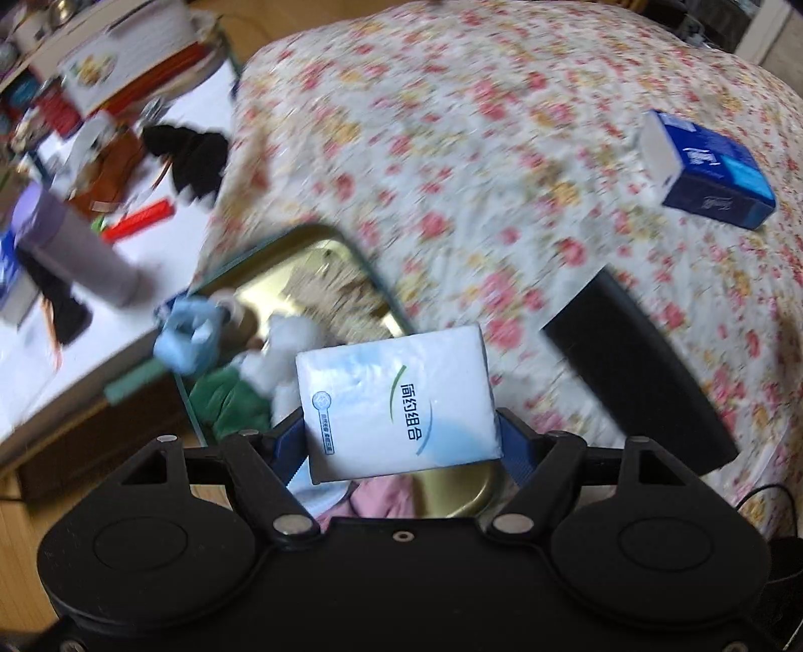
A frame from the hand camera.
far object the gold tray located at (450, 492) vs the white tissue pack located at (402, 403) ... The gold tray
